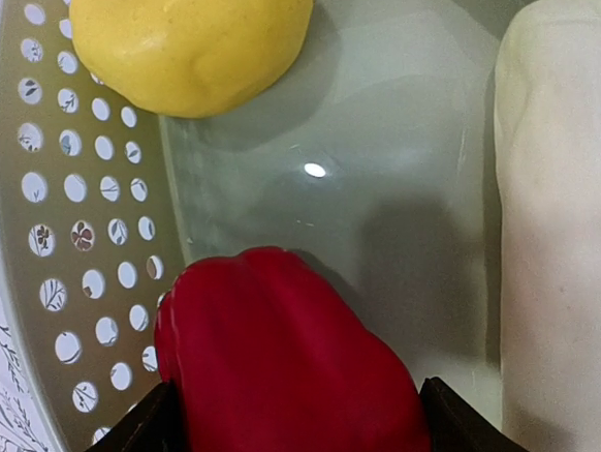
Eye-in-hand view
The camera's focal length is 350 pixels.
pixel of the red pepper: (x=284, y=357)
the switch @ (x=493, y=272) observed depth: Not visible
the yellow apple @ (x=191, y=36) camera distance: 2.9 inches
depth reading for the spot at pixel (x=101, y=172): 4.1 inches
